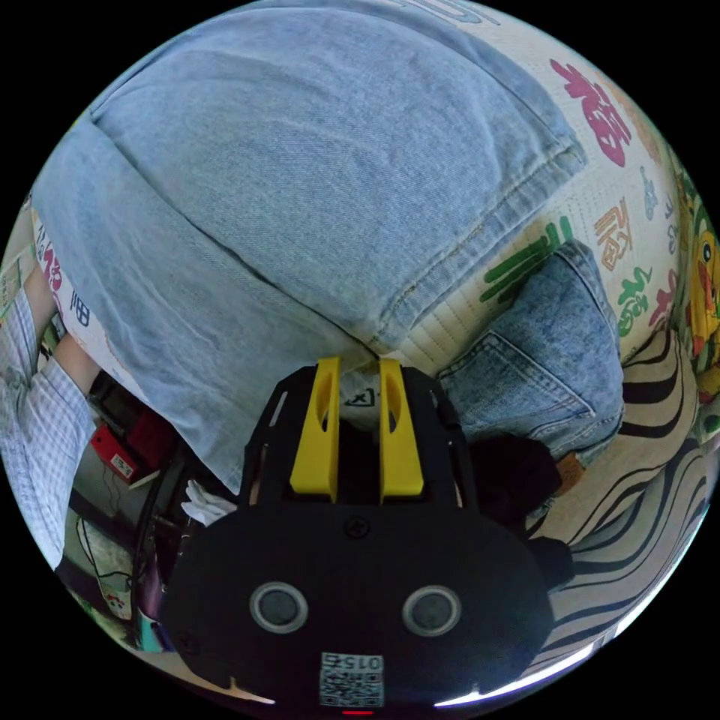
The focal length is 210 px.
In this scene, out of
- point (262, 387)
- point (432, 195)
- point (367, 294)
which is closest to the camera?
point (432, 195)

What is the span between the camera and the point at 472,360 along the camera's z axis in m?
0.14

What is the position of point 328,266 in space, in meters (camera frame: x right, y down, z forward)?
(-0.020, -0.055, 0.109)

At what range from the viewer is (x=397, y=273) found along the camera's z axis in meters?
0.11

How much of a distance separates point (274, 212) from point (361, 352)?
0.10m

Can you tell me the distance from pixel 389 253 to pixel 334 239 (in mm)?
30

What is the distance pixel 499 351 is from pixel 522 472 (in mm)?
101

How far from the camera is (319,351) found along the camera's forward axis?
0.15 metres

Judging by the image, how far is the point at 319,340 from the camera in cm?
14.3

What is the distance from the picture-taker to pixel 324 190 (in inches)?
3.25

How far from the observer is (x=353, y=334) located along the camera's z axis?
0.459 ft

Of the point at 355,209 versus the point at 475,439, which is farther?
the point at 475,439

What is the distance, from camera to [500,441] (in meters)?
0.15

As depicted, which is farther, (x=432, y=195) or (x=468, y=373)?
(x=468, y=373)

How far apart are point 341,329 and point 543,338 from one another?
0.13 metres

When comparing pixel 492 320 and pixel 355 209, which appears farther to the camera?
pixel 492 320

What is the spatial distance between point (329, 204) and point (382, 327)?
7.8cm

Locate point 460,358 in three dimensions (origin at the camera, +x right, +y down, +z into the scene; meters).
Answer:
(0.074, -0.006, 0.153)

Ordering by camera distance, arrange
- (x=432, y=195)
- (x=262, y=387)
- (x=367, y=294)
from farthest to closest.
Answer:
(x=262, y=387)
(x=367, y=294)
(x=432, y=195)

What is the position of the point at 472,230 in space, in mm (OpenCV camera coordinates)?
(61, -76, 96)

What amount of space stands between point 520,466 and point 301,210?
0.746 feet

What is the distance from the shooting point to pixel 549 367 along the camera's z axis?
97 mm

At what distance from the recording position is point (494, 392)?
0.410ft
